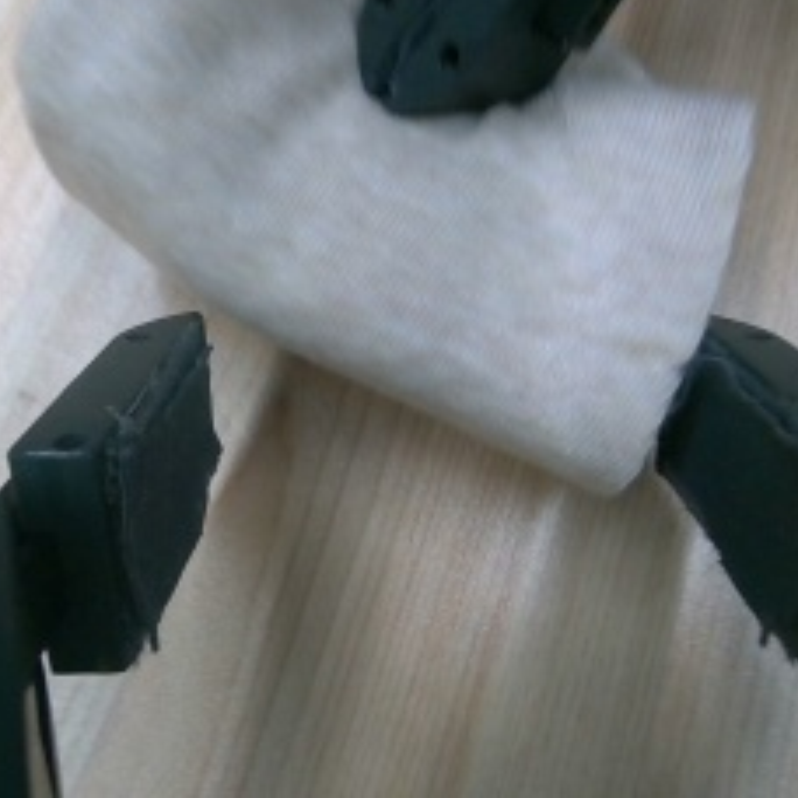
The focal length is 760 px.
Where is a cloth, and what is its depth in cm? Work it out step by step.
Pixel: (474, 257)
Edges: (35, 12), (706, 312)
Apparent size = √((706 - 35)² + (312 - 12)²) = 735 px
Real size ≈ 8.0 cm
Depth = focal length · real size / apparent size = 760 · 8.0 / 735 = 8.3 cm
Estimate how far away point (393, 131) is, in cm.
9.5
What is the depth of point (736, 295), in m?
0.12
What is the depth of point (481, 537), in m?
0.11
